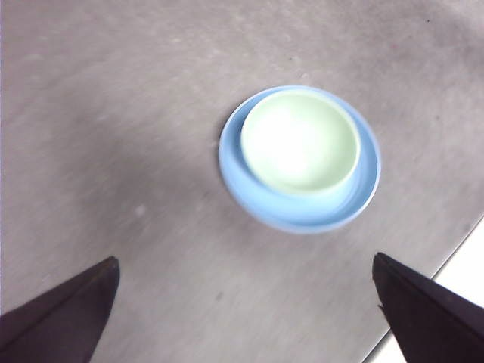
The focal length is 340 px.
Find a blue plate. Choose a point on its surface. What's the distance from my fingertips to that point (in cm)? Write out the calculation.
Where the fingertips would meet: at (250, 264), depth: about 12.3 cm
Blue plate: at (290, 213), depth: about 41.5 cm
Ahead = object depth - fingertip depth = 41.5 - 12.3 = 29.2 cm
Right of the fingertips: about 5.0 cm
Down from the fingertips: about 0.9 cm
Straight-line distance = sqrt(ahead^2 + right^2 + down^2) = sqrt(29.2^2 + 5.0^2 + 0.9^2) = 29.6 cm
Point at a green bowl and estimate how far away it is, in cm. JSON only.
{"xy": [299, 140], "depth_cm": 45.8}
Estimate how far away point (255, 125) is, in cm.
43.7
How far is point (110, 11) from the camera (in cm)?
51.3
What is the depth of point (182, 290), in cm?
37.9
